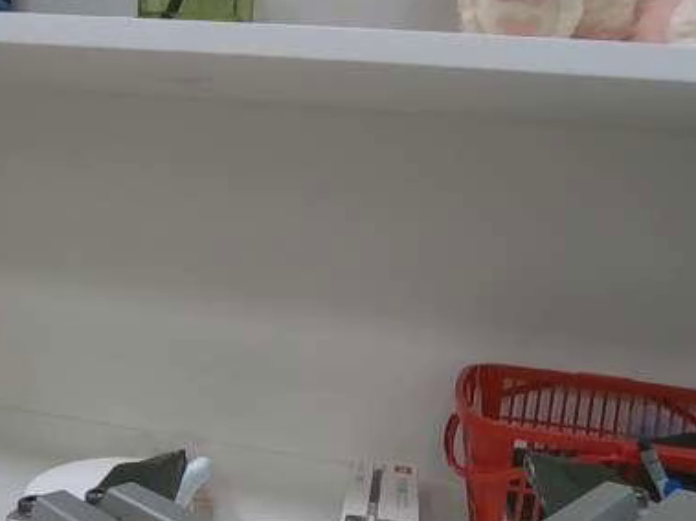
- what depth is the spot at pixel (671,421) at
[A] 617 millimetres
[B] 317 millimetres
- [A] 617 millimetres
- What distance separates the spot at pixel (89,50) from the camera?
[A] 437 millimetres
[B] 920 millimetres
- [A] 437 millimetres
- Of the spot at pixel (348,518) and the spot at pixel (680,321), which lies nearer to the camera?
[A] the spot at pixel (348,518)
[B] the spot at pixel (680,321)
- [A] the spot at pixel (348,518)
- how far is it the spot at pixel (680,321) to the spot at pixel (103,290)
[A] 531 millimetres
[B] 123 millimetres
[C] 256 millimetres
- [A] 531 millimetres
